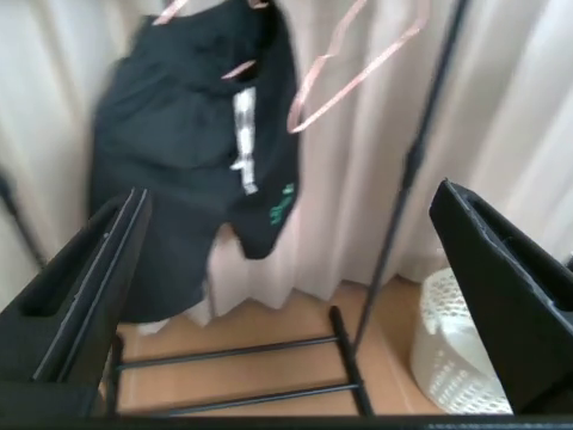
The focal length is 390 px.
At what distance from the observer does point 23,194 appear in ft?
2.949

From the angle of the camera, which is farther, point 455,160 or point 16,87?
point 455,160

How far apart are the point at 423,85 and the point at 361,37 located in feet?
0.738

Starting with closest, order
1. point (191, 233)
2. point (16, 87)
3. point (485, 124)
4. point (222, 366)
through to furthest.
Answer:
point (191, 233) < point (16, 87) < point (485, 124) < point (222, 366)

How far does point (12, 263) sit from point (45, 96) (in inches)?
20.92

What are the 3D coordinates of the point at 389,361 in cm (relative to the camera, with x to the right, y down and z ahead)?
(34.1, 48.6, 132.6)

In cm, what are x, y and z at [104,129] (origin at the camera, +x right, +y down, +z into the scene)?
(-20.6, -9.7, 42.9)

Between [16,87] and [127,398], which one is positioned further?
[127,398]

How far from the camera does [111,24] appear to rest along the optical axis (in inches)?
27.92

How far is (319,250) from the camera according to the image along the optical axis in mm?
1299

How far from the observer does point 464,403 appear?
1.105 m

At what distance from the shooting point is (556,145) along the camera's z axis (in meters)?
1.161

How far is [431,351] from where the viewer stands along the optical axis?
1092mm

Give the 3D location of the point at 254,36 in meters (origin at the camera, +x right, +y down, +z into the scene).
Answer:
(-0.052, -0.290, 0.632)

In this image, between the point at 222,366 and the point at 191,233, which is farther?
the point at 222,366

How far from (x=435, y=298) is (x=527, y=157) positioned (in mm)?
496

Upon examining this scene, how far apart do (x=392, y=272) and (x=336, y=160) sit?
625mm

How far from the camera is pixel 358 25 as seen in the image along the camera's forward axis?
810 mm

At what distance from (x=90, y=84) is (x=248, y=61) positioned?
0.342 m

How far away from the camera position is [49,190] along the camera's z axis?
904mm

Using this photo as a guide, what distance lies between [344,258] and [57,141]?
94.8cm

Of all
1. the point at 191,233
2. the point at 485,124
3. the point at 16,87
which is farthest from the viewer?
the point at 485,124

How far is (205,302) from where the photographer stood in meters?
1.282
